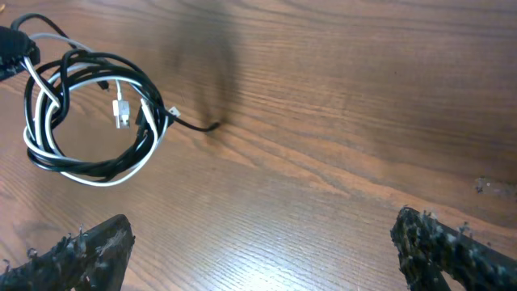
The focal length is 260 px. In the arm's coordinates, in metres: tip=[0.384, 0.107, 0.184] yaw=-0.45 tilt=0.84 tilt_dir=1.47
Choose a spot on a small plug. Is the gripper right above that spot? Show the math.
Small plug: at (123, 117)
Where the gripper would land: (323, 240)
Gap right in the picture ≈ -0.152 m
Gap up in the picture ≈ 0.102 m
Picture right, in the arm's axes = (cos(yaw), sin(yaw)) = (cos(-0.45), sin(-0.45)) = (0.900, -0.435)
Picture up, in the arm's axes = (-sin(yaw), cos(yaw)) = (0.435, 0.900)
Move = gap right × picture right + gap up × picture up = -0.152 × (0.900, -0.435) + 0.102 × (0.435, 0.900) = (-0.092, 0.158) m
New position = tip + move = (0.384, 0.107) + (-0.092, 0.158) = (0.292, 0.265) m
Length of the move = √((-0.092)² + 0.158²) = 0.183 m
Lined up (within 0.02 m)? 0.183 ≥ 0.02, so no
